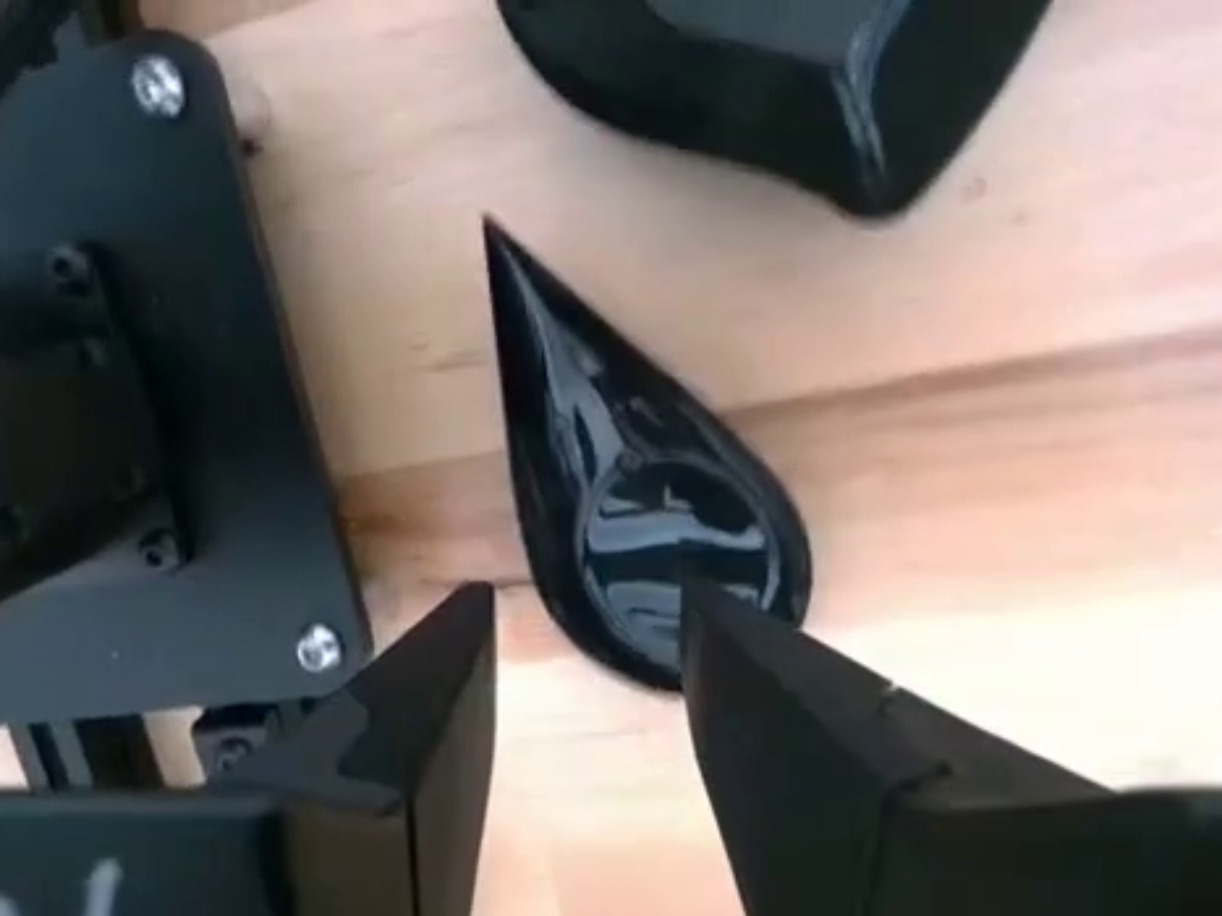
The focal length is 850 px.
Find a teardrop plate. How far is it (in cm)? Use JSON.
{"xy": [647, 485], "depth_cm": 15.5}
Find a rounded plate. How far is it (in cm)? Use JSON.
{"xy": [786, 85], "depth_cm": 12.4}
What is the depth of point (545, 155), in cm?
15.6
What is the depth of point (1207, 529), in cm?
14.8
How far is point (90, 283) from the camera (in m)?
0.150
